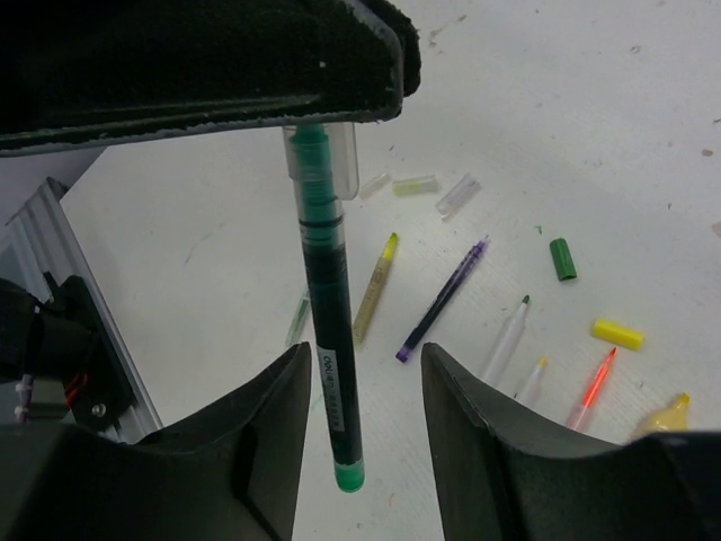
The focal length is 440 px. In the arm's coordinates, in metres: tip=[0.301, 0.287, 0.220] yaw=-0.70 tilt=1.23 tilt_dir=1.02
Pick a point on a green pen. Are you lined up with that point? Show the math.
Green pen: pixel (319, 205)
Going straight down, the gripper lands at: (475, 382)
Gap right in the picture ≈ 0.016 m (as if seen from straight overhead; perspective puts the point's pixel left of the landing spot)
Gap up in the picture ≈ 0.014 m
Picture right, in the arm's axes = (cos(yaw), sin(yaw)) = (cos(-0.70), sin(-0.70)) = (0.765, -0.644)
Picture up, in the arm's axes = (-sin(yaw), cos(yaw)) = (0.644, 0.765)
Move = gap right · picture right + gap up · picture up = 0.016 · (0.765, -0.644) + 0.014 · (0.644, 0.765) = (0.021, 0.000) m
New position = tip + move = (0.301, 0.287) + (0.021, 0.000) = (0.322, 0.287) m
Distance to move = √(0.021² + 0.000²) = 0.021 m
Lined up (within 0.02 m)? 0.021 ≥ 0.02, so no
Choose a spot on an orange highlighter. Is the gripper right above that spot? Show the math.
Orange highlighter: pixel (579, 417)
Going straight down, the gripper lands at: (475, 382)
Gap right in the picture ≈ 0.069 m
Gap up in the picture ≈ -0.027 m
Picture right, in the arm's axes = (cos(yaw), sin(yaw)) = (cos(-0.70), sin(-0.70)) = (0.765, -0.644)
Picture up, in the arm's axes = (-sin(yaw), cos(yaw)) = (0.644, 0.765)
Move = gap right · picture right + gap up · picture up = 0.069 · (0.765, -0.644) + (-0.027) · (0.644, 0.765) = (0.035, -0.065) m
New position = tip + move = (0.301, 0.287) + (0.035, -0.065) = (0.336, 0.222) m
Distance to move = √(0.035² + (-0.065)²) = 0.074 m
Lined up (within 0.02 m)? 0.074 ≥ 0.02, so no
